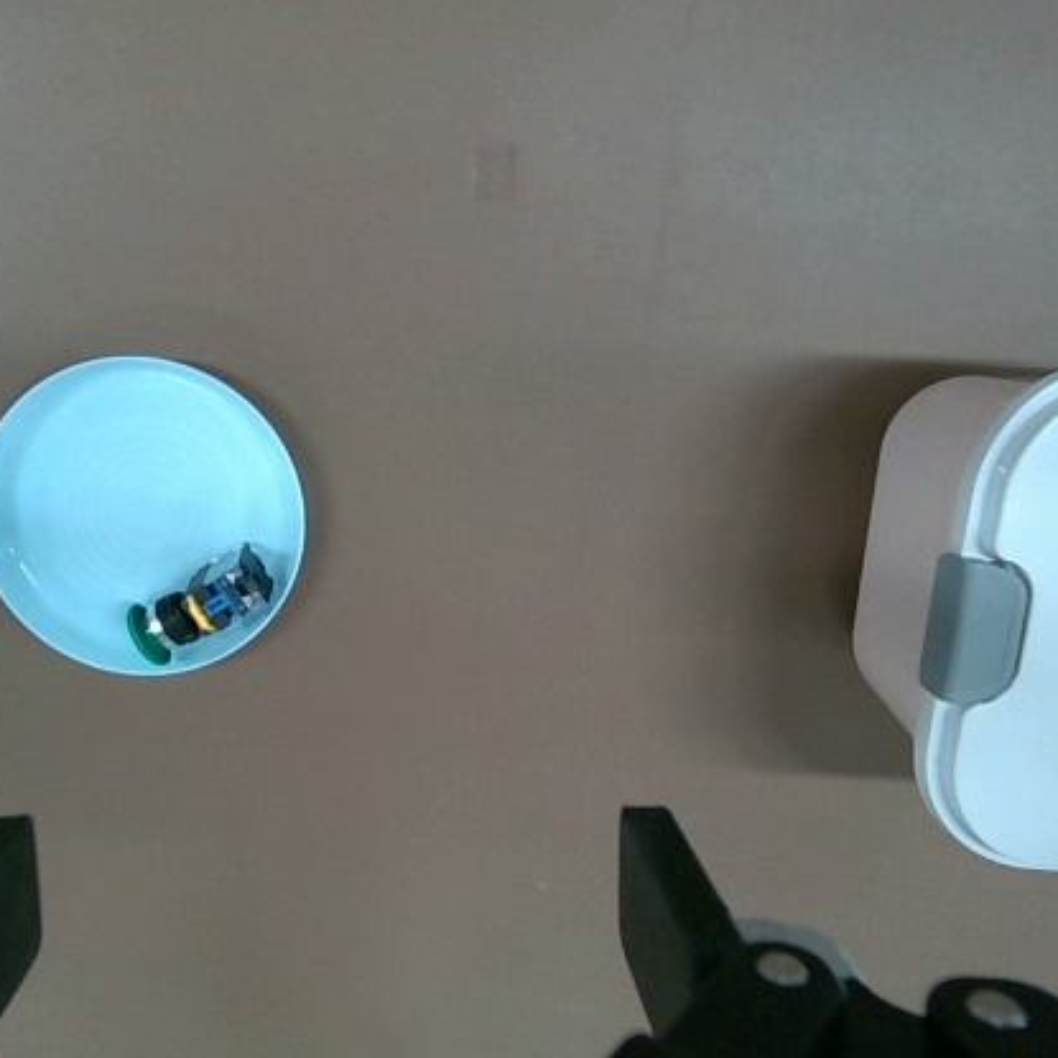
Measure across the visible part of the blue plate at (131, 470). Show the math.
Physical size: about 18.2 cm
Edges: (140, 358), (140, 674)
Size in pixels = 674 - 358 = 316 px
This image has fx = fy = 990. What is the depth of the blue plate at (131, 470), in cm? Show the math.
Depth = focal length * physical size / size in pixels = 990 * 18.2 / 316 = 57.0 cm
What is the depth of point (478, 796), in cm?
60.6
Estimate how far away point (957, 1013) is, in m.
0.095
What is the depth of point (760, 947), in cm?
11.0
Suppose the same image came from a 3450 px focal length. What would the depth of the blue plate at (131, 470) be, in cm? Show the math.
Depth = focal length * physical size / size in pixels = 3450 * 18.2 / 316 = 198.7 cm
